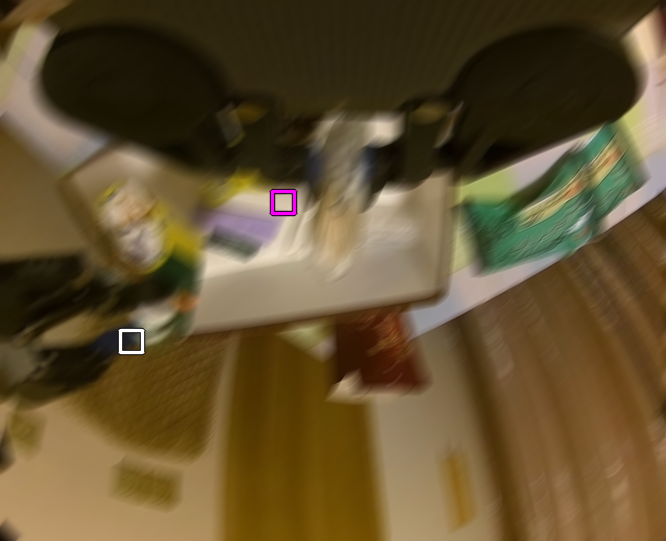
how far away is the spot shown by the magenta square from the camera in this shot Roughly 0.392 meters from the viewpoint.
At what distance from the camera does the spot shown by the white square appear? It's roughly 0.171 meters from the lens.
